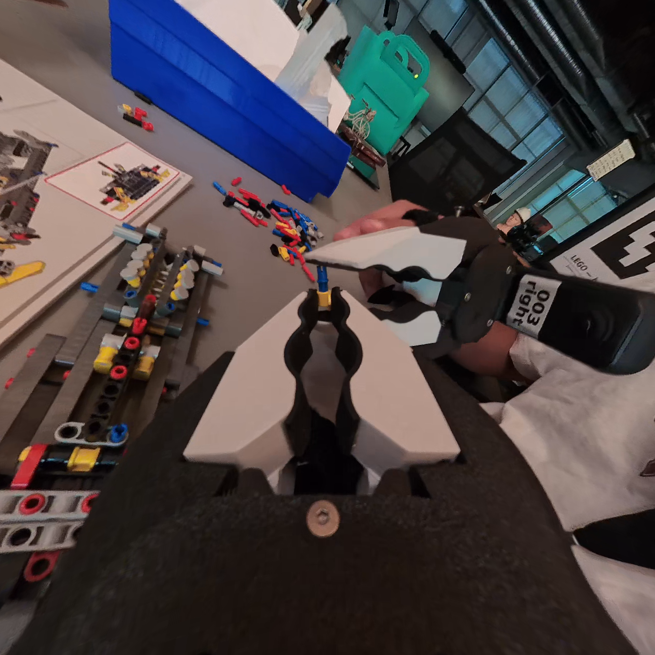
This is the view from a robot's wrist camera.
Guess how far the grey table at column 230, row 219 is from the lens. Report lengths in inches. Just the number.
12
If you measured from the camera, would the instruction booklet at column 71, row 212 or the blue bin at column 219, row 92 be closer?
instruction booklet
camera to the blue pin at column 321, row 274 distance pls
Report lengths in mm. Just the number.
143
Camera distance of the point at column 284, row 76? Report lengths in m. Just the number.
0.31
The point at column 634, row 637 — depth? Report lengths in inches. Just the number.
7
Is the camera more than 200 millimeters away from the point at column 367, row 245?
no
